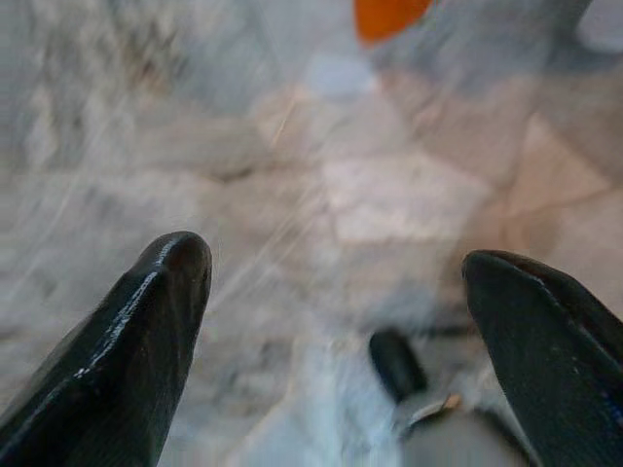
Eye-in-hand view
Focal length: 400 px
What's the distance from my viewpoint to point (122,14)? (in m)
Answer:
0.845 meters
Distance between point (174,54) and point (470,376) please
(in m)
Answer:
0.821 meters
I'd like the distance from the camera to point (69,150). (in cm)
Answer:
81.2 centimeters
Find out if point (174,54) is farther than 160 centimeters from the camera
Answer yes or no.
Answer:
No
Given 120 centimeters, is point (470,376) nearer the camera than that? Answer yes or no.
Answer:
Yes
